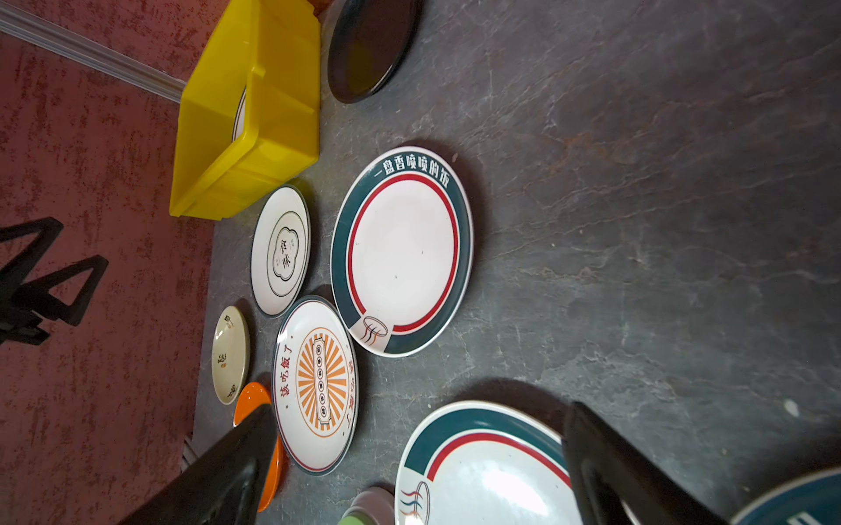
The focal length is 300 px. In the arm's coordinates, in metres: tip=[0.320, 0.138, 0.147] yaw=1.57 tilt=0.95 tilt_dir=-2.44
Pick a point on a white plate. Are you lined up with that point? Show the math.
White plate: at (313, 370)
Where the gripper would land, going straight down: (550, 369)
Offset right in the picture ≈ -0.272 m
Offset up in the picture ≈ -0.026 m
Picture right, in the arm's axes = (cos(yaw), sin(yaw)) = (cos(1.57), sin(1.57)) = (0.001, 1.000)
Picture up, in the arm's axes = (-sin(yaw), cos(yaw)) = (-1.000, 0.001)
Move = offset right × picture right + offset up × picture up = -0.272 × (0.001, 1.000) + (-0.026) × (-1.000, 0.001) = (0.026, -0.272) m
Goal = tip + move = (0.320, 0.138) + (0.026, -0.272) = (0.346, -0.134) m
Length of the move = √(0.026² + (-0.272)²) = 0.273 m
Lined up (within 0.02 m)? 0.273 ≥ 0.02, so no
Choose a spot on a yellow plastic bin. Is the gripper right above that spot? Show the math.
Yellow plastic bin: at (261, 53)
Where the gripper would land, going straight down: (550, 369)
Offset right in the picture ≈ -0.262 m
Offset up in the picture ≈ 0.319 m
Picture right, in the arm's axes = (cos(yaw), sin(yaw)) = (cos(1.57), sin(1.57)) = (0.001, 1.000)
Picture up, in the arm's axes = (-sin(yaw), cos(yaw)) = (-1.000, 0.001)
Move = offset right × picture right + offset up × picture up = -0.262 × (0.001, 1.000) + 0.319 × (-1.000, 0.001) = (-0.319, -0.262) m
Goal = tip + move = (0.320, 0.138) + (-0.319, -0.262) = (0.001, -0.124) m
Length of the move = √((-0.319)² + (-0.262)²) = 0.413 m
Lined up (within 0.02 m)? 0.413 ≥ 0.02, so no
